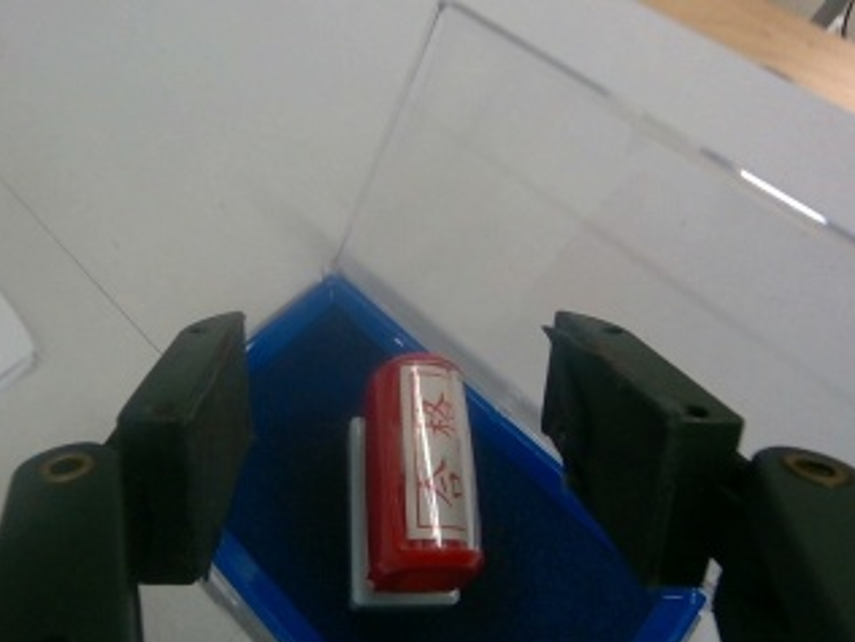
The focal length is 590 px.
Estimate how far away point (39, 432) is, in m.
0.172
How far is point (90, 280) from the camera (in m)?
0.200
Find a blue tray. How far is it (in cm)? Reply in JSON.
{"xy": [556, 597], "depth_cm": 14.3}
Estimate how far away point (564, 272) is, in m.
0.212
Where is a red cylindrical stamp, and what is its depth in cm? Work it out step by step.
Position in the image: (423, 537)
Opposite edges: (418, 353), (426, 589)
Size in pixels = sqrt((426 - 418)^2 + (589 - 353)^2) = 236 px
True size ≈ 5.1 cm
Depth = focal length * true size / size in pixels = 590 * 5.1 / 236 = 12.8 cm
